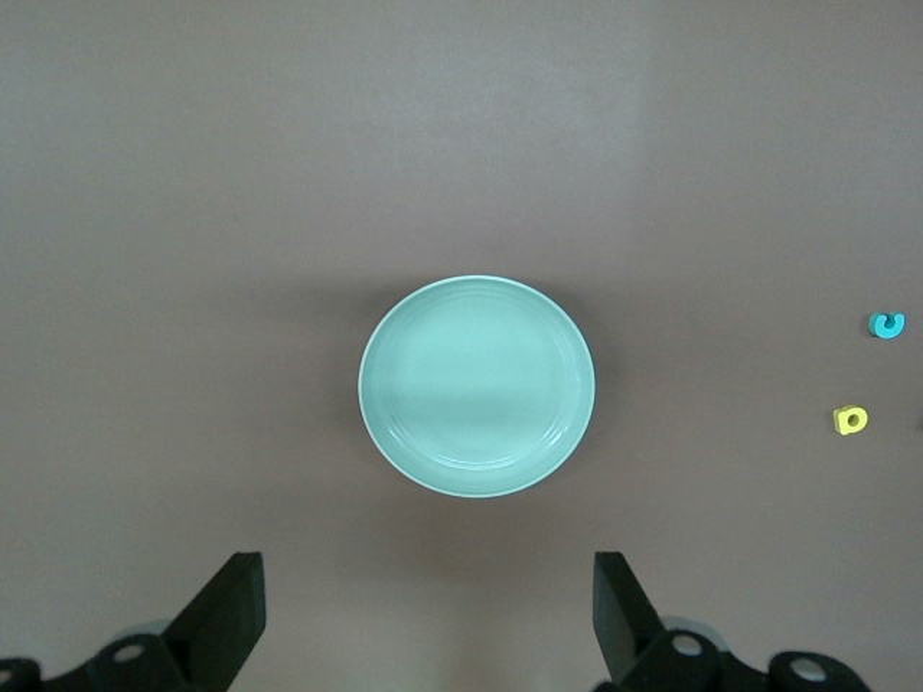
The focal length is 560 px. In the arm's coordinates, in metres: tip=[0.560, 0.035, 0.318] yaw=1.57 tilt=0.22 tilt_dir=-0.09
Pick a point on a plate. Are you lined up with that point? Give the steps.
Plate: pixel (479, 385)
Where the gripper would land: (459, 309)
Gap right in the image ~ 0.016 m
Gap up in the image ~ -0.069 m
Image right, in the arm's axes = (cos(yaw), sin(yaw)) = (cos(1.57), sin(1.57)) = (0.001, 1.000)
Image up, in the arm's axes = (-sin(yaw), cos(yaw)) = (-1.000, 0.001)
Move = gap right * image right + gap up * image up = 0.016 * (0.001, 1.000) + (-0.069) * (-1.000, 0.001) = (0.069, 0.016) m
Goal = tip + move = (0.560, 0.035) + (0.069, 0.016) = (0.629, 0.051) m
Length of the move = sqrt(0.069**2 + 0.016**2) = 0.071 m
Lined up (within 0.02 m)? 0.071 >= 0.02, so no
